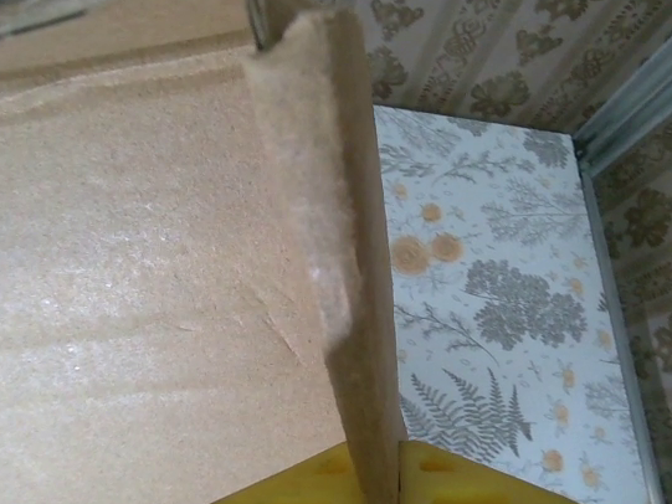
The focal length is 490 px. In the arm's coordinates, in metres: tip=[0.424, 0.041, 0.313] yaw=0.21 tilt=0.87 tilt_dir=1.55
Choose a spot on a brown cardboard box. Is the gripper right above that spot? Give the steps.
Brown cardboard box: at (152, 375)
Spot straight below the gripper: (277, 483)
Gap right in the picture ≈ -0.056 m
Gap up in the picture ≈ 0.029 m
Picture right, in the arm's axes = (cos(yaw), sin(yaw)) = (cos(0.21), sin(0.21)) = (0.978, 0.208)
Picture up, in the arm's axes = (-sin(yaw), cos(yaw)) = (-0.208, 0.978)
Move = gap right · picture right + gap up · picture up = -0.056 · (0.978, 0.208) + 0.029 · (-0.208, 0.978) = (-0.061, 0.017) m
New position = tip + move = (0.424, 0.041) + (-0.061, 0.017) = (0.363, 0.058) m
Distance to move = √((-0.061)² + 0.017²) = 0.063 m
Lined up (within 0.02 m)? 0.063 ≥ 0.02, so no
